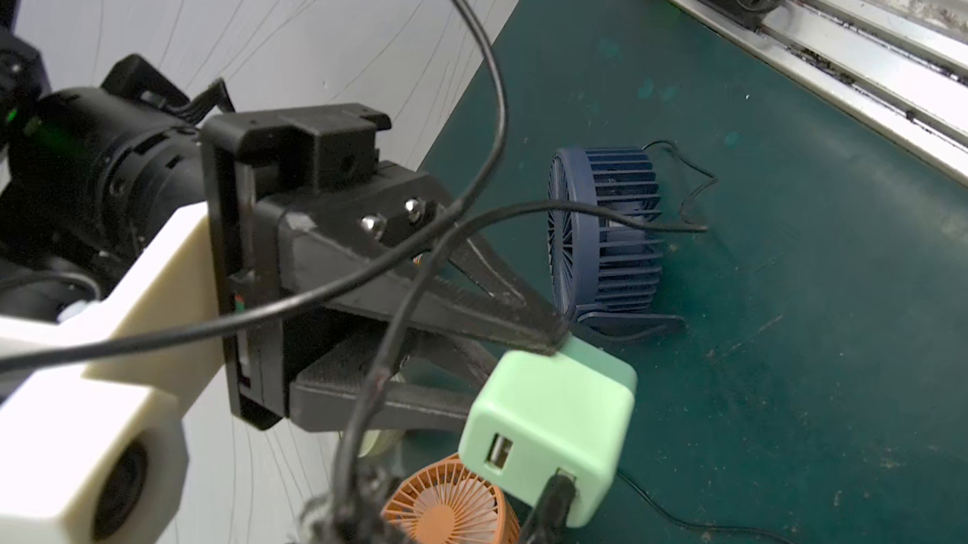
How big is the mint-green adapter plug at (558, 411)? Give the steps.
Real size ≈ 4.6 cm
Opposite edges: (514, 495), (593, 347)
Size in pixels = √((593 - 514)² + (495 - 347)²) = 168 px
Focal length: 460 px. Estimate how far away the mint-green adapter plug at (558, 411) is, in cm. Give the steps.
Distance = focal length × real size / size in pixels = 460 × 4.6 / 168 = 12.6 cm
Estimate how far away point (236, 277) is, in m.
0.136
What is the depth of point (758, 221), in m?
0.355
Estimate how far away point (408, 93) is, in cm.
70.8
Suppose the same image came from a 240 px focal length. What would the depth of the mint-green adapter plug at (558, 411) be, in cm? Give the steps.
Distance = focal length × real size / size in pixels = 240 × 4.6 / 168 = 6.6 cm
